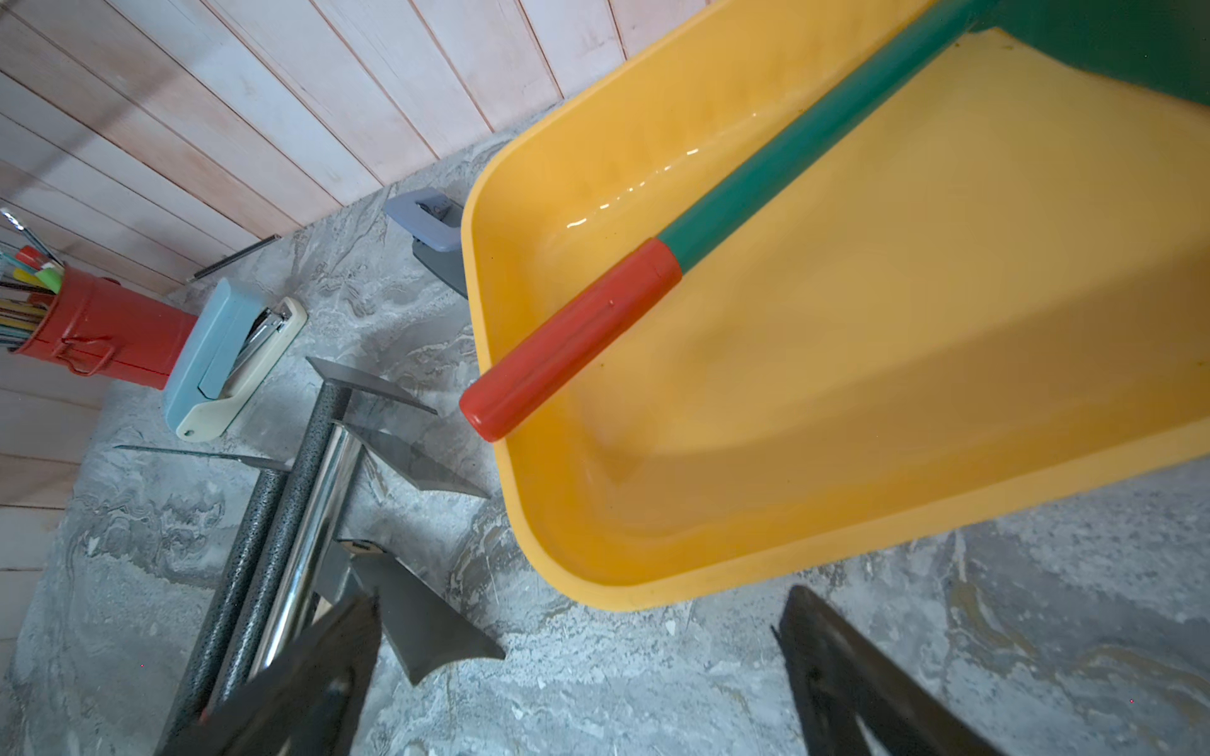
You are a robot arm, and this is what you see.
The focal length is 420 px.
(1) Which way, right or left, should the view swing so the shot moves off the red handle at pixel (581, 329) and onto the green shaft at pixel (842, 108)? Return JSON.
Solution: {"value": "right"}
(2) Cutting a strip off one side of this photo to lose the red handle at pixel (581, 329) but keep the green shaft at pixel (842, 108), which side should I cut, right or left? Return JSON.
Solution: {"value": "left"}
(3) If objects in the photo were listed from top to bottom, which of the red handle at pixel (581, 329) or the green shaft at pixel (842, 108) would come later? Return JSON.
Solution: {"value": "the red handle"}
